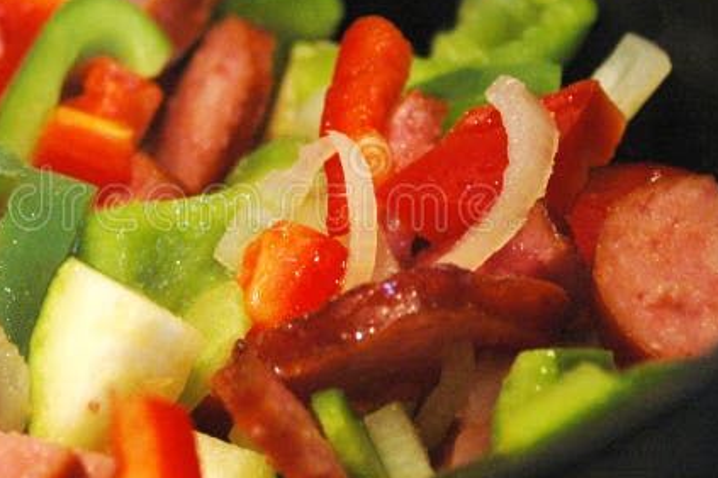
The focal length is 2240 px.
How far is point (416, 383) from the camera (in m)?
0.34
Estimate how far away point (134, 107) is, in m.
0.41
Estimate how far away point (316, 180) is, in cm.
37.5
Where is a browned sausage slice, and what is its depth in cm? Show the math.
Position in the image: (408, 329)
Edges: (265, 360), (564, 295)
Size in pixels = √((564 - 265)² + (360 - 295)²) = 306 px
Actual size ≈ 4.5 cm
Distance from the camera = focal length × actual size / size in pixels = 2240 × 4.5 / 306 = 32.9 cm
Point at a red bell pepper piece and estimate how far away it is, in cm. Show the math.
Position in the image: (484, 161)
Edges: (386, 212), (618, 112)
Size in pixels = √((618 - 386)² + (212 - 112)²) = 253 px
Actual size ≈ 4.1 cm
Distance from the camera = focal length × actual size / size in pixels = 2240 × 4.1 / 253 = 36.3 cm
